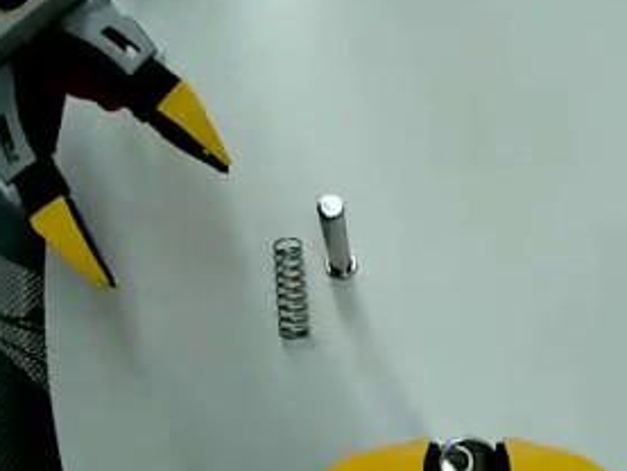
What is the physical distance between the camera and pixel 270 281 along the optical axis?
0.258 meters

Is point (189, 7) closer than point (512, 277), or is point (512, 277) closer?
point (512, 277)

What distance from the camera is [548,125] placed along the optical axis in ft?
0.941

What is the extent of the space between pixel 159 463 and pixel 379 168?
20.8 cm

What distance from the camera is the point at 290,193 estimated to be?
28.5 cm

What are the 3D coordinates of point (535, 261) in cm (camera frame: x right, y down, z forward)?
(12.0, 1.5, 24.0)

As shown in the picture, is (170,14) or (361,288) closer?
(361,288)

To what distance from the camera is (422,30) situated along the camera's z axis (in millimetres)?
353

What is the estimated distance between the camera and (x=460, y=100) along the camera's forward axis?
12.09 inches

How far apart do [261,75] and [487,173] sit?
181mm

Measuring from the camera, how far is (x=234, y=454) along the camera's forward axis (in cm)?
21.4

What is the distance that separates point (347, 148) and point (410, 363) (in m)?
0.140

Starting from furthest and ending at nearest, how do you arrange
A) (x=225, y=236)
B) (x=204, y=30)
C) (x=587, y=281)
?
1. (x=204, y=30)
2. (x=225, y=236)
3. (x=587, y=281)

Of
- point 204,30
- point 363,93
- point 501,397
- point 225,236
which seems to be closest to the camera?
point 501,397

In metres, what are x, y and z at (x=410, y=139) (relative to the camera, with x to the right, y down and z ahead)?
(0.060, -0.061, 0.294)

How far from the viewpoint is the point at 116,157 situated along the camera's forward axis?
32.3 cm

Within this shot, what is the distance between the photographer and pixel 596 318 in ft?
0.714

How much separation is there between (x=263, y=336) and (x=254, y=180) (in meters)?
0.099

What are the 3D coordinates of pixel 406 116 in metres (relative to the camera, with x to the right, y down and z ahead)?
(0.059, -0.078, 0.305)

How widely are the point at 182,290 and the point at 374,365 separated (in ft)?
0.374

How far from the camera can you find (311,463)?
20.7 centimetres

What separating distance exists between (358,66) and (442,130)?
86 millimetres

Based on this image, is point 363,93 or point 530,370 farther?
point 363,93
